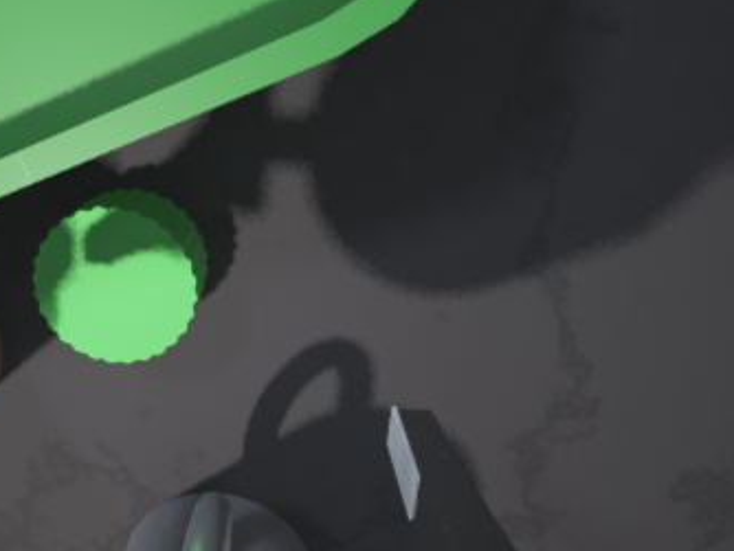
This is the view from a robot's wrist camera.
The depth at the surface at (629, 110) is 17.6 centimeters.
The camera is separated from the surface at (721, 102) by 17.8 centimeters.
In the depth comparison of the surface at (546, 284) and the cap at (121, 275), the closer one is the cap at (121, 275).
The range from the camera to the surface at (704, 183) is 18.6 centimeters.
